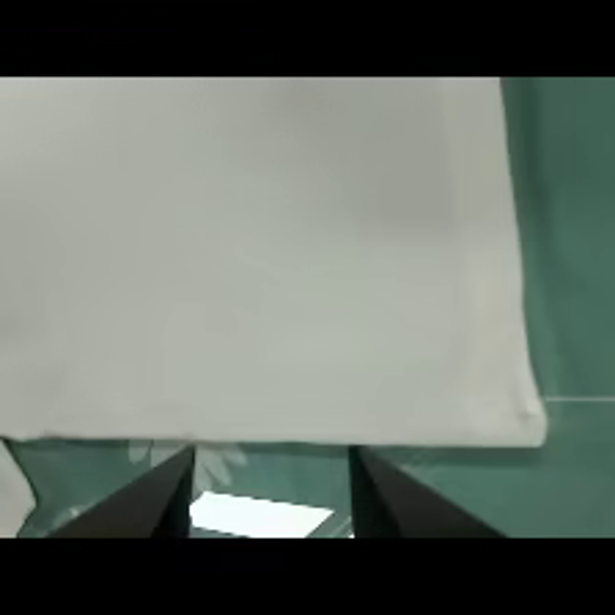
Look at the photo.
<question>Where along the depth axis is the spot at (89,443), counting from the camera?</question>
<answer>41.1 centimeters</answer>
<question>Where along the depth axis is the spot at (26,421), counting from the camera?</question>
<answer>44.0 centimeters</answer>
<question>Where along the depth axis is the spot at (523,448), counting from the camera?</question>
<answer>23.9 centimeters</answer>
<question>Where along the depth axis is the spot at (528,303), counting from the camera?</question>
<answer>22.2 centimeters</answer>
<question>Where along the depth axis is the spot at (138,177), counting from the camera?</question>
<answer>32.1 centimeters</answer>
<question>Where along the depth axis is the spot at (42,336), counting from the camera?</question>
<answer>41.0 centimeters</answer>
